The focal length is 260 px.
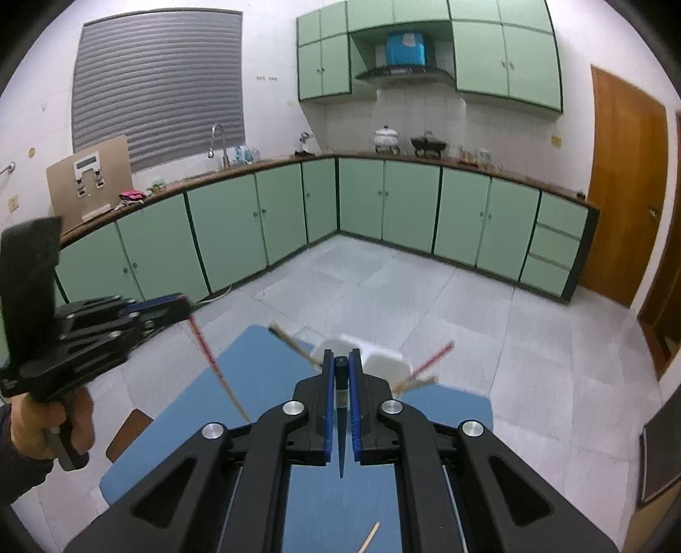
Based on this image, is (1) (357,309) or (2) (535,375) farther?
(1) (357,309)

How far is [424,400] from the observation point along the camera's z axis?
44.5 cm

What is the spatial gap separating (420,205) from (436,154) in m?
0.508

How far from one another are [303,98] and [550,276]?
2692 mm

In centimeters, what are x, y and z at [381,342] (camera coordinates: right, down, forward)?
(20.4, 26.3, 129.3)

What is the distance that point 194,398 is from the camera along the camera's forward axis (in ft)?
1.459

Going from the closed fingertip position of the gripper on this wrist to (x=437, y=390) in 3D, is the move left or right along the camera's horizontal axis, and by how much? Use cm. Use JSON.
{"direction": "right", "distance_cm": 19.0}

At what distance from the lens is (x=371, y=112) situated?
7.193ft

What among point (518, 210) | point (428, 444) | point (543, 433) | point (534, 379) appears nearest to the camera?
point (428, 444)

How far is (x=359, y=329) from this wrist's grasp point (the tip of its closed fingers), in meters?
1.264

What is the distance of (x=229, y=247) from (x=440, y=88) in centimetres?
221.1

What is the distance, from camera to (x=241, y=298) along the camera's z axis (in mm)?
1642

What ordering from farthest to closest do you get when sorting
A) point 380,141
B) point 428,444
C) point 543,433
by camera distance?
point 380,141, point 543,433, point 428,444

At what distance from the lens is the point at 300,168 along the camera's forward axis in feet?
6.020

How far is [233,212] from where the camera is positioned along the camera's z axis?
1504 mm

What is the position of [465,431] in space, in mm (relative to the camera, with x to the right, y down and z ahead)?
(38, 43, 64)

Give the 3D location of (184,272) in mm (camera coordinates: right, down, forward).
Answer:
(-940, -104, 1374)

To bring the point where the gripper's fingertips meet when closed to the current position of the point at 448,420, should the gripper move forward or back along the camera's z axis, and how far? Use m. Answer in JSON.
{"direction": "forward", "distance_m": 0.274}

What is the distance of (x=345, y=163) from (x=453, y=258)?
3.973 feet

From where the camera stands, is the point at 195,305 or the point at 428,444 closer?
the point at 428,444

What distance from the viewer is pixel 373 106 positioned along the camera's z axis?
2142 mm

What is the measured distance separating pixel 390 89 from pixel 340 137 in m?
0.809

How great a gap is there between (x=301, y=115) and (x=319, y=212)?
115.0 cm

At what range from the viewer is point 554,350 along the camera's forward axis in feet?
3.636

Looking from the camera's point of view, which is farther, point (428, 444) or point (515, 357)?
point (515, 357)

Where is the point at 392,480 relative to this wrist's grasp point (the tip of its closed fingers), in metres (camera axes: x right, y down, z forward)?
(0.079, 0.258, 0.191)

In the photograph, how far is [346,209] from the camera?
2333 millimetres
